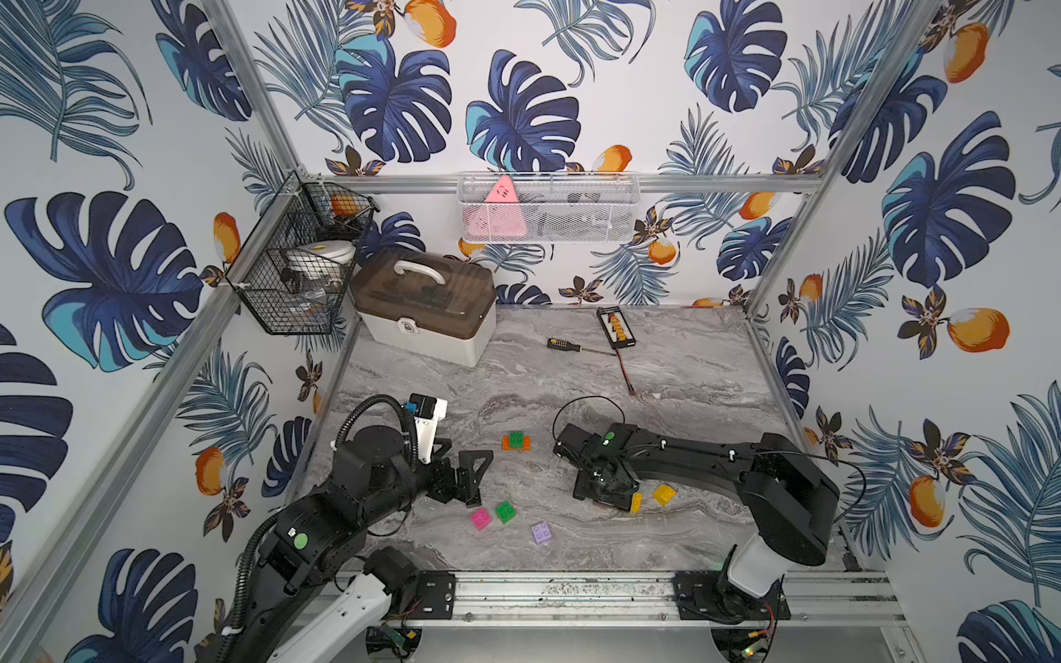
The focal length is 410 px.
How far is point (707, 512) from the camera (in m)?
0.862
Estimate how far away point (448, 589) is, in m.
0.772
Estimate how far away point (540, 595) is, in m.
0.770
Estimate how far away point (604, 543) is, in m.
0.825
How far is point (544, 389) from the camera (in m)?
1.054
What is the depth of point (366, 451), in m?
0.463
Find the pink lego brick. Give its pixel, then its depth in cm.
(481, 517), 83.5 cm
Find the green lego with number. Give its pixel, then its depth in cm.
(506, 511), 84.6 cm
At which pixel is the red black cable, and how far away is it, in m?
(631, 389), 1.050 m
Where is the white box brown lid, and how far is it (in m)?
(439, 305), 0.942 m
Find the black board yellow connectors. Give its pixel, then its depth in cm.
(613, 321), 118.1 cm
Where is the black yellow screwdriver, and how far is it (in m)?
(552, 342), 1.119 m
